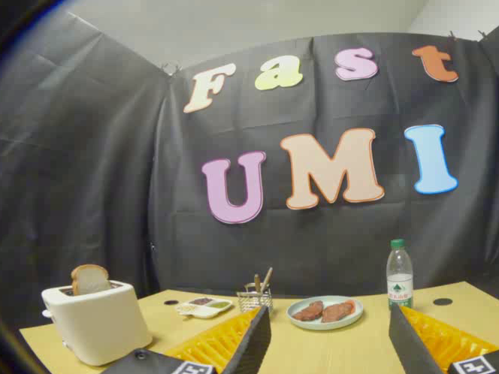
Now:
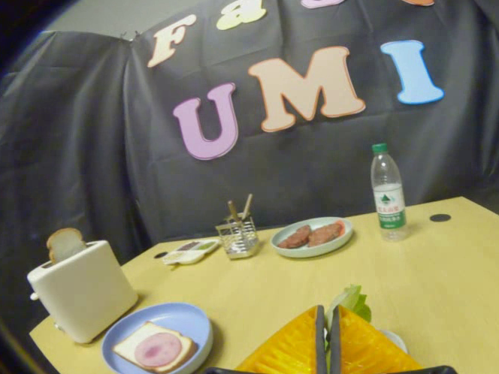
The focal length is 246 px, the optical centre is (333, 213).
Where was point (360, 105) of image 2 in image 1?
[379, 192]
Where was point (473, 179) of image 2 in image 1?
[477, 264]
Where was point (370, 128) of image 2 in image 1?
[387, 215]
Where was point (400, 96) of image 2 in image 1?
[418, 185]
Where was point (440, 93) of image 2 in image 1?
[454, 183]
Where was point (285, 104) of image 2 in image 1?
[310, 183]
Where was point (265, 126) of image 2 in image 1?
[290, 203]
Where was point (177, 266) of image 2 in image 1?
[190, 318]
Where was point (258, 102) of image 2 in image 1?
[286, 177]
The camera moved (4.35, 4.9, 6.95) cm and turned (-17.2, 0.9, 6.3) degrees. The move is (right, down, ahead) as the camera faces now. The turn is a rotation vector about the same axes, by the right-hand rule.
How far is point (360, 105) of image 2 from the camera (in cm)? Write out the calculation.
Match in image 1: (379, 192)
Lens distortion: too large to triangulate
Depth ~ 78.7 cm
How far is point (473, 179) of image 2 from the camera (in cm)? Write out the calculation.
Match in image 1: (477, 264)
Lens distortion: too large to triangulate
Depth ~ 78.3 cm
